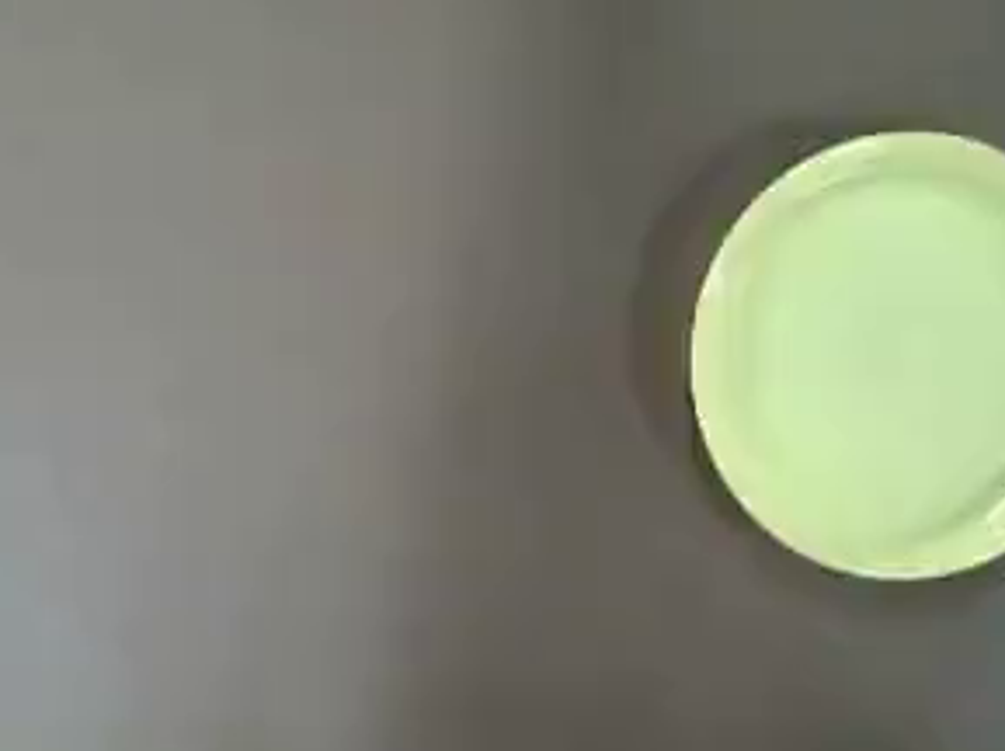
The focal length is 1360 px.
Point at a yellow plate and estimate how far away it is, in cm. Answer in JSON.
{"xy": [902, 356], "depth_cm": 57.5}
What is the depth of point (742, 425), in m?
0.569
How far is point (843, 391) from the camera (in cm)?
57.4
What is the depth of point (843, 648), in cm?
58.5
